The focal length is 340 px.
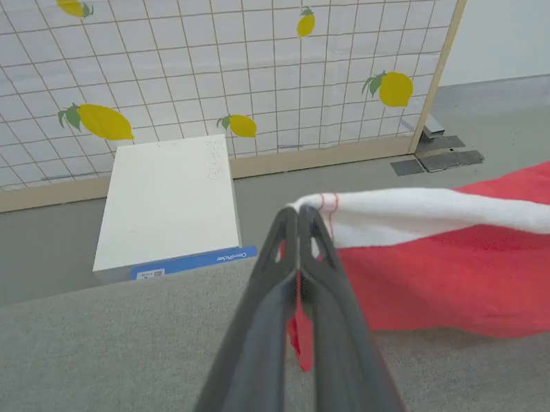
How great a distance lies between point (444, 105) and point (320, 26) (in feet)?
2.017

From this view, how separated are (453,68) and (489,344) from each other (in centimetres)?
92.1

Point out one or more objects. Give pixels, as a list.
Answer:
- bright red thin-fabric shorts (503,269)

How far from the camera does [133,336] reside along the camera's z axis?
0.239m

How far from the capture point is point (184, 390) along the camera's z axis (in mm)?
212

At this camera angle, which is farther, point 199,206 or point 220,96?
point 220,96

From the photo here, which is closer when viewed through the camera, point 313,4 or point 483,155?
point 313,4

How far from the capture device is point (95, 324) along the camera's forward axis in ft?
0.813

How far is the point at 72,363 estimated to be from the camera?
8.98 inches

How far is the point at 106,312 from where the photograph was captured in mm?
256

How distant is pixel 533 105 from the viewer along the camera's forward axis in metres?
0.997

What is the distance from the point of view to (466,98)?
40.52 inches

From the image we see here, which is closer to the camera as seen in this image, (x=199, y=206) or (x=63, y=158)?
(x=199, y=206)

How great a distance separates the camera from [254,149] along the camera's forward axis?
0.762 meters

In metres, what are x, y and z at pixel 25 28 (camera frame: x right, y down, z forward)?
(-0.374, -0.267, 0.496)

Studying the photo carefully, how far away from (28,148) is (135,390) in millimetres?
631

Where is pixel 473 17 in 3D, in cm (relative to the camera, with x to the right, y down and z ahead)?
(50.0, -47.9, 80.8)

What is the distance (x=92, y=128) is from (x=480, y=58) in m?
0.993
